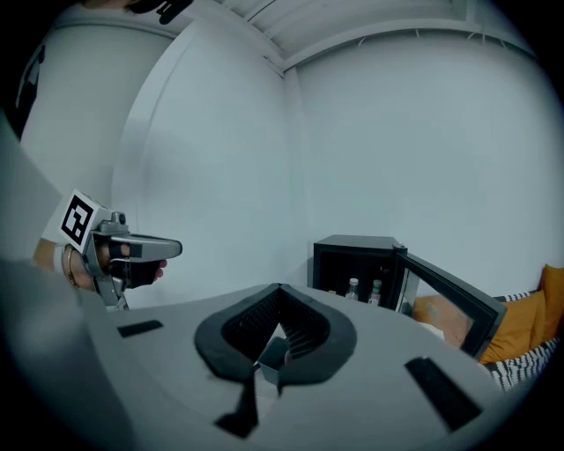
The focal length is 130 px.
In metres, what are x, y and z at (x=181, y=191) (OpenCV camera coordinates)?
(-0.408, -0.120, 0.464)

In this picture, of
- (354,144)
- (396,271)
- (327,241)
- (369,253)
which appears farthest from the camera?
(354,144)

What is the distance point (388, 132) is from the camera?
0.61 meters

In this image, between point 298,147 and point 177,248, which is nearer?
point 177,248

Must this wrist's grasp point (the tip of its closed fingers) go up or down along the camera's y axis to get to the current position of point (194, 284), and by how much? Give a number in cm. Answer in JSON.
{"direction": "down", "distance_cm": 23.2}

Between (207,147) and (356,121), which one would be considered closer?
(207,147)

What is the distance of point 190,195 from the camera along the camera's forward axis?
494mm

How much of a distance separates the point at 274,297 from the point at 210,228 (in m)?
0.57

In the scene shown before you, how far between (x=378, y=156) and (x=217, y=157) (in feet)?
3.04

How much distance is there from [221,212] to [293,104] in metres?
1.12

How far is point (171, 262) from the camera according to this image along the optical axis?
0.43 meters

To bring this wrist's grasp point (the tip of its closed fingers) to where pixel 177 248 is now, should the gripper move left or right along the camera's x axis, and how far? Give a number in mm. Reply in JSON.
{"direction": "left", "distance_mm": 153}

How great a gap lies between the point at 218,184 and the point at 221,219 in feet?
0.56

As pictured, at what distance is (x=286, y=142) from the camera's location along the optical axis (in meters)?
1.00

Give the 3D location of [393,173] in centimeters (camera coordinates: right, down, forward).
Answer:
(66.6, -28.5, 63.0)

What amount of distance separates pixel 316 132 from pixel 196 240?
106.7 centimetres

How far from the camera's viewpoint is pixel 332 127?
0.82 m

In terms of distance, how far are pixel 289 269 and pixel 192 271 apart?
0.72m

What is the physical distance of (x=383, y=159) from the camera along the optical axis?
25.77 inches

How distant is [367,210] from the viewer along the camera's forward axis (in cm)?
74.3

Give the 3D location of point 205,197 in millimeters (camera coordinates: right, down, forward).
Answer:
(-342, -104, 547)

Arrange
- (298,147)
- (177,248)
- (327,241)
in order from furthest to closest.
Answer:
(298,147) → (327,241) → (177,248)

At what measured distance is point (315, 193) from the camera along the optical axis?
0.94 metres

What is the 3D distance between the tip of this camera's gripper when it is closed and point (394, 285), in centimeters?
51.5

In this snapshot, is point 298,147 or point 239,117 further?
point 298,147

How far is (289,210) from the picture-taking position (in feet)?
3.39

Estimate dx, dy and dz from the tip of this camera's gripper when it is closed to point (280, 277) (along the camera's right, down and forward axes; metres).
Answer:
(-0.001, 0.372, 0.853)
